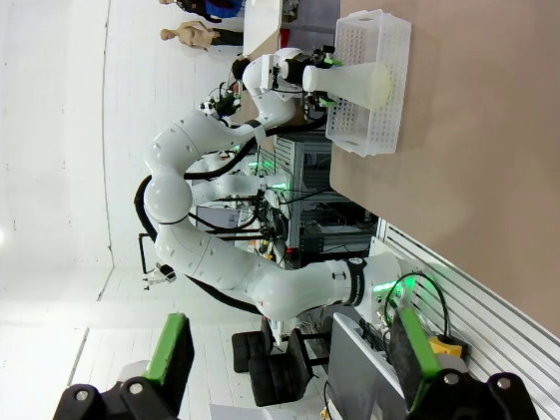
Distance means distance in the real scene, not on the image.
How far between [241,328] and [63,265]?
2890 mm

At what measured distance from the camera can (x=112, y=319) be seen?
368.8 cm

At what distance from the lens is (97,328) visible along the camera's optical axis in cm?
348.7

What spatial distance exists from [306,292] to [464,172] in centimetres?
45.6

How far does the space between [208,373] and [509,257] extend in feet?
10.428

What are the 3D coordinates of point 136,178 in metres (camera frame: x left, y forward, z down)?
(1.930, 4.608, -0.439)

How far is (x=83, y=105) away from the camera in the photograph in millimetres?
4101

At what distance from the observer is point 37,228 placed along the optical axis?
4.337 meters

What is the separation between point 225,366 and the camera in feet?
10.482

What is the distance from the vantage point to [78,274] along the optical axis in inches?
178.12

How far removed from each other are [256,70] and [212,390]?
2.838m

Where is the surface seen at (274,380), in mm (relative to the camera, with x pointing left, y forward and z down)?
(44, 2543, 1293)

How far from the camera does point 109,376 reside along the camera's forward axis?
2832mm

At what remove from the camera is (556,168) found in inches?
13.50

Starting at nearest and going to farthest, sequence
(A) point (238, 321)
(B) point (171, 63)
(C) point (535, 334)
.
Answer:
1. (C) point (535, 334)
2. (A) point (238, 321)
3. (B) point (171, 63)

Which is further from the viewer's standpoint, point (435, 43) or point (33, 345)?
point (33, 345)

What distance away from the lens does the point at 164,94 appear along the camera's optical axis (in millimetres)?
4389

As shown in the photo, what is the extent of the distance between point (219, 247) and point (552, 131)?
66.3 centimetres

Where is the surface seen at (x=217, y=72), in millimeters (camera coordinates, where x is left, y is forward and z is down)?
(823, 4500, -1819)

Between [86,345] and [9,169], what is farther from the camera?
[9,169]

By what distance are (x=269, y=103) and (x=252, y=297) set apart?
1.534 feet

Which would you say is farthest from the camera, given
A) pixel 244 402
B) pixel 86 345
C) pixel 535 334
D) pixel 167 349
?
pixel 86 345

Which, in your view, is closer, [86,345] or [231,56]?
[86,345]
